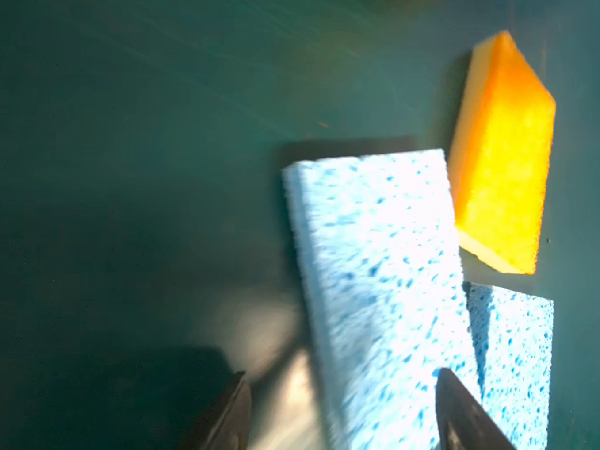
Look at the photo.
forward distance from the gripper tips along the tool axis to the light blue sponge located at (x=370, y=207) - 4.0 cm
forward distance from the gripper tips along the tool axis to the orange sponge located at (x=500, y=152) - 9.2 cm
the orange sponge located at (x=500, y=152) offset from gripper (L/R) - 8.6 cm to the right
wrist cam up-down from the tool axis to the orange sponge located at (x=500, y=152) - 4.3 cm up
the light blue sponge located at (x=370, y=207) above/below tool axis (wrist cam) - 3.8 cm up
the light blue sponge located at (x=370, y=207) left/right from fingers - 1.2 cm to the right
